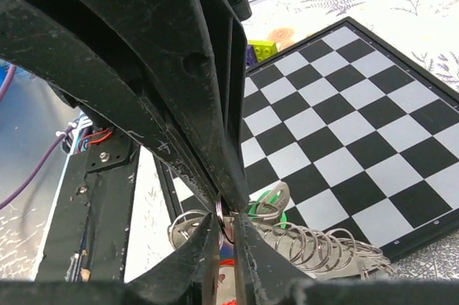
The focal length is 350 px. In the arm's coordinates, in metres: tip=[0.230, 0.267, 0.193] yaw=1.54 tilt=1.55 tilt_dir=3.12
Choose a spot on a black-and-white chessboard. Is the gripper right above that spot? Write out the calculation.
Black-and-white chessboard: at (398, 164)
Going straight down, the gripper lands at: (226, 219)
Error right in the picture: about 0.109 m
Error up in the picture: about 0.132 m
Picture right, in the arm's axes = (cos(yaw), sin(yaw)) = (cos(1.54), sin(1.54)) = (0.031, 1.000)
Picture up, in the arm's axes = (-sin(yaw), cos(yaw)) = (-1.000, 0.031)
Move = error right * picture right + error up * picture up = 0.109 * (0.031, 1.000) + 0.132 * (-1.000, 0.031) = (-0.129, 0.113) m
New position = tip + move = (0.230, 0.267) + (-0.129, 0.113) = (0.101, 0.380) m
Distance to move = sqrt((-0.129)^2 + 0.113^2) = 0.171 m
Lined up (within 0.02 m)? 0.171 >= 0.02, so no
